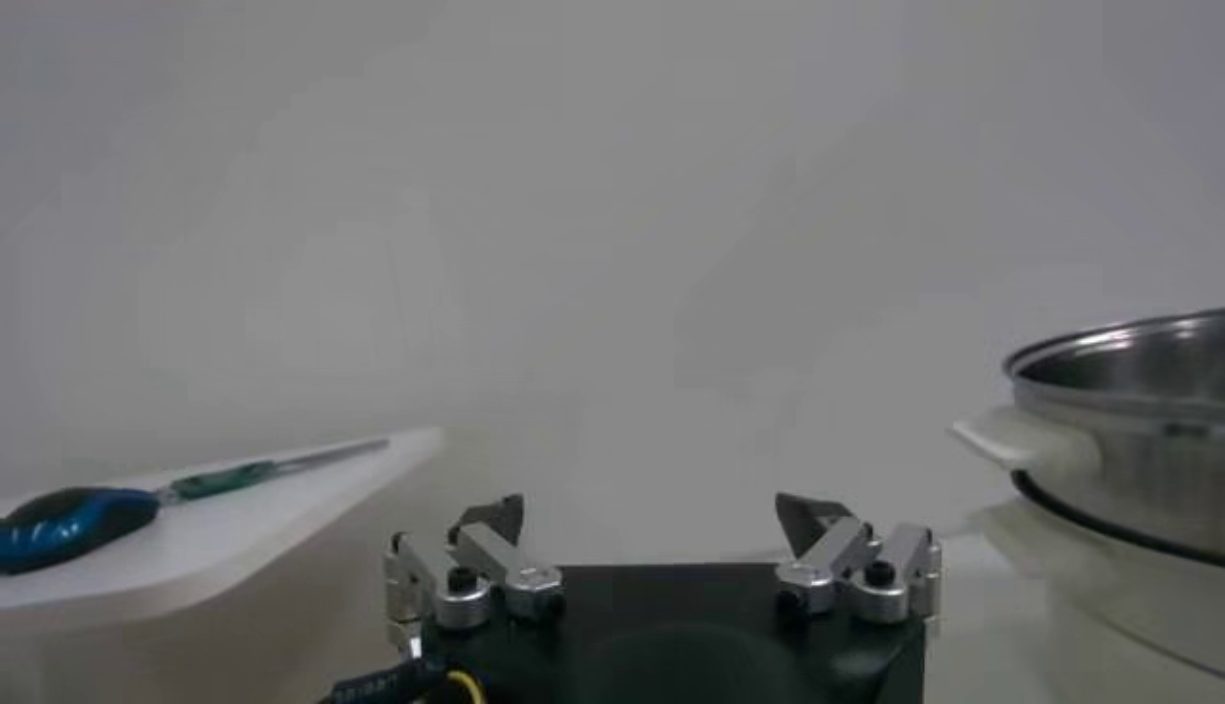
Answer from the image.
What's the real length of the handle @ x=1040, y=446, longest dimension? Answer: It's 7.5 centimeters long.
Range to the handle @ x=1040, y=446? Answer: I'd estimate 31.5 centimeters.
